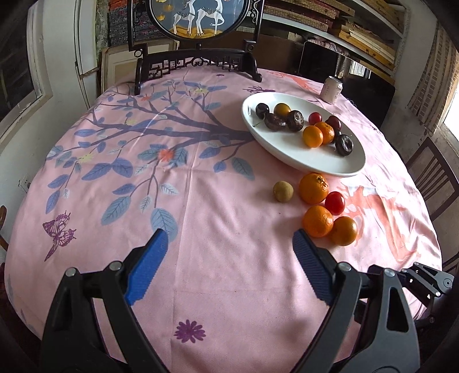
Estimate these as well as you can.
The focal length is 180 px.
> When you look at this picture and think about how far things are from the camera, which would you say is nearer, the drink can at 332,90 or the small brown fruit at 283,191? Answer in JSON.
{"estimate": "small brown fruit"}
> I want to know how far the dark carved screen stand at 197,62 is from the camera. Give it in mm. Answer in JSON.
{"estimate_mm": 448}
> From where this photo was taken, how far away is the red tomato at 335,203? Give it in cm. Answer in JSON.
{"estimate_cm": 20}
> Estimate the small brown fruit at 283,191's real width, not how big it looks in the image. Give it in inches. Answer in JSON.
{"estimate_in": 1}
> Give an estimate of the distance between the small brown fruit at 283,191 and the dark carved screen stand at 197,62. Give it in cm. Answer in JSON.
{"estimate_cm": 48}
